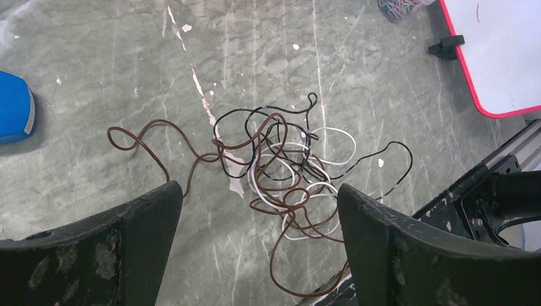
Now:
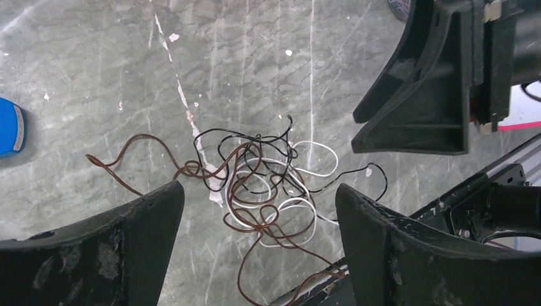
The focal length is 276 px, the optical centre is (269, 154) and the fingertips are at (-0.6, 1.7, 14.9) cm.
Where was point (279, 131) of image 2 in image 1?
[294, 120]
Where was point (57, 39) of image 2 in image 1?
[70, 25]
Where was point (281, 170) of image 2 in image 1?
[299, 159]
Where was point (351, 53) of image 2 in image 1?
[352, 50]
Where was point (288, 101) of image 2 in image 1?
[299, 92]
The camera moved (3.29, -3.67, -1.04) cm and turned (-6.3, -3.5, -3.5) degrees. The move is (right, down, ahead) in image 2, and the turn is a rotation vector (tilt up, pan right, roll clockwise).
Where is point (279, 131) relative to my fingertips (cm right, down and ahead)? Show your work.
Same point in image 1: (294, 120)
Lens distortion: small
Corrected for the turn = (294, 120) rotated by (6.3, 3.5, 3.5) degrees = (315, 90)
Parallax in y = 90 − 131 = -41 px
Pixels from centre = 90 − 154 = -64 px
Depth = (focal length × move down − pixels from centre × move ahead) / parallax = (276 × (-3.67) − (-64) × (-1.04)) / (-41) = (-1012.92 − 66.56) / (-41) = -1079.48 / (-41) = 26.3 cm
Right of the camera = (x − centre x) × depth / focal length = (279 − 269) × 26.3 / 276 = 1.0 cm
Down from the camera = (y − centre y) × depth / focal length = (131 − 154) × 26.3 / 276 = -2.2 cm
From the fingertips = (right, down, depth) − fingertips = (1.0, -2.2, 26.3) − (-0.6, 1.7, 14.9) = (1.6, -3.9, 11.4) cm
If I closed now, would that point be between the fingertips? no
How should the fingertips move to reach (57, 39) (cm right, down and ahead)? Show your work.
Same point in image 1: (70, 25)
Lens distortion: small
Corrected for the turn = (70, 25) rotated by (6.3, 3.5, 3.5) degrees = (93, -20)
Parallax in y = -20 − 39 = -59 px
Pixels from centre = -20 − 154 = -174 px
Depth = (focal length × move down − pixels from centre × move ahead) / parallax = (276 × (-3.67) − (-174) × (-1.04)) / (-59) = (-1012.92 − 180.96) / (-59) = -1193.88 / (-59) = 20.2 cm
Right of the camera ≈ -15.7 cm
Down from the camera ≈ -8.5 cm
From the fingertips = (right, down, depth) − fingertips = (-15.7, -8.5, 20.2) − (-0.6, 1.7, 14.9) = (-15.1, -10.2, 5.3) cm
If I closed now, would that point be between the fingertips? no
